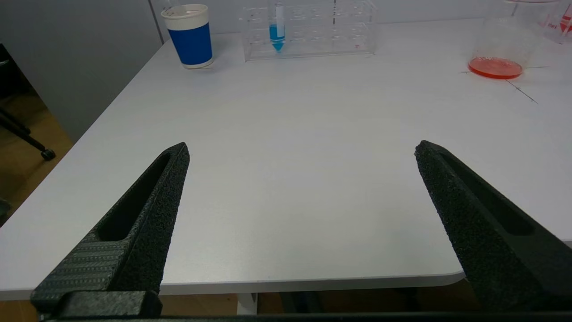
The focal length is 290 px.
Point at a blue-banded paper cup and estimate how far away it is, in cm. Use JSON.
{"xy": [187, 20], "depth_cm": 46.2}
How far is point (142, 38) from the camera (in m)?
0.738
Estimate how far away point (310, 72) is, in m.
0.475
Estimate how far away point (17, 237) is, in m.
0.263
